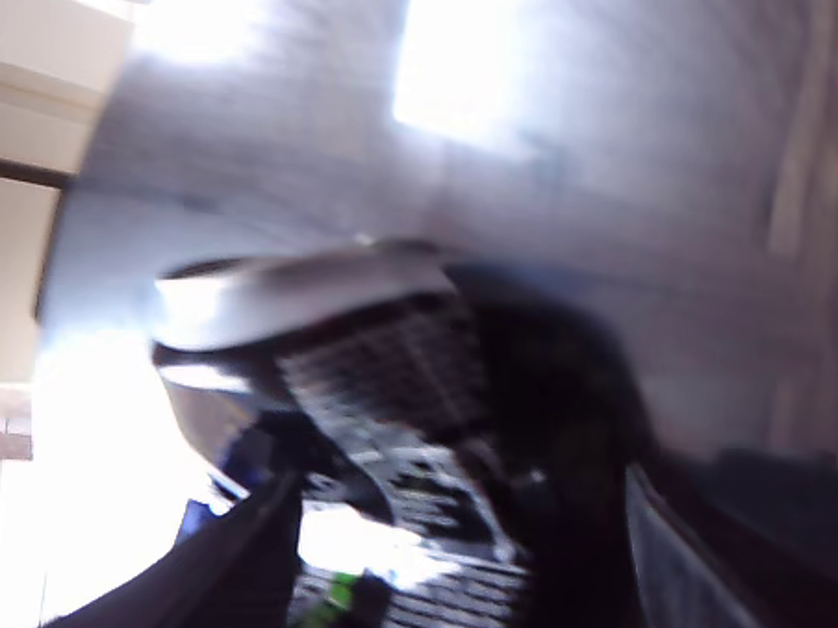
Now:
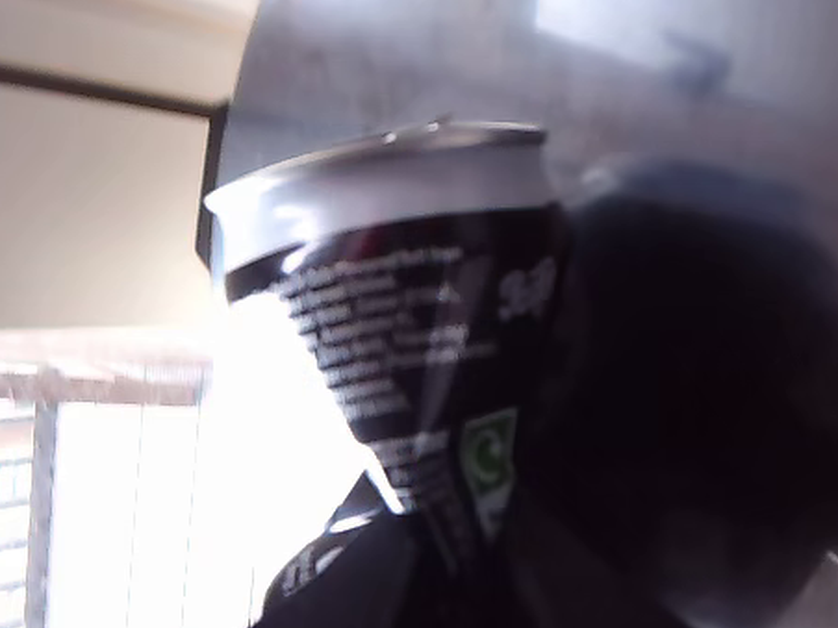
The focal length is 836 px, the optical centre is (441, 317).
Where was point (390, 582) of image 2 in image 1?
on the gripper
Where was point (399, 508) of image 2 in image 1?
moved
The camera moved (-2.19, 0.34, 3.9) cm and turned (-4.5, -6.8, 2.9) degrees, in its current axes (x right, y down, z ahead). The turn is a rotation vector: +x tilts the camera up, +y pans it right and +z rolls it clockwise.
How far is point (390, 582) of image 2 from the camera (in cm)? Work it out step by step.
Match in image 1: it moves with the camera, so can't triangulate
Estimated depth ≈ 9.4 cm
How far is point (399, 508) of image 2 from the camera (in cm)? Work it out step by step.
Match in image 1: it moved, so can't triangulate
Estimated depth ≈ 10.4 cm
